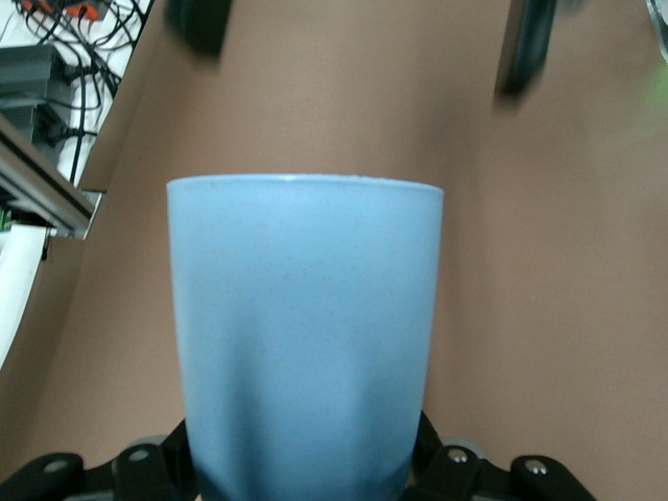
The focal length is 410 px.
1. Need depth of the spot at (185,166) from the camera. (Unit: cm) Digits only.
59.1
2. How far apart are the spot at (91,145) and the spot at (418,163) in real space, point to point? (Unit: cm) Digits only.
48.9
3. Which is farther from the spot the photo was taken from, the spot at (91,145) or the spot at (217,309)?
spot at (91,145)
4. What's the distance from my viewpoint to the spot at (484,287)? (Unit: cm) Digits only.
53.5
